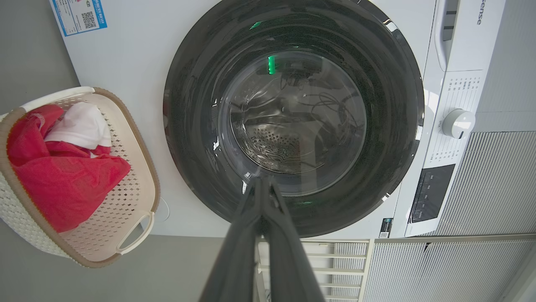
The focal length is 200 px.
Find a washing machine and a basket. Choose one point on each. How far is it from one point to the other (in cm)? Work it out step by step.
Washing machine: at (313, 93), depth: about 38.3 cm
Basket: at (90, 243), depth: about 35.6 cm
Gap across the image: about 49.2 cm
Depth gap = 38.3 - 35.6 = 2.7 cm
Distance = sqrt(gap across the image^2 + depth gap^2) = sqrt(49.2^2 + 2.7^2) = 49.3 cm
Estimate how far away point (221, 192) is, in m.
0.43
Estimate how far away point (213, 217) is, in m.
0.51
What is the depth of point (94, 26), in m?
0.36
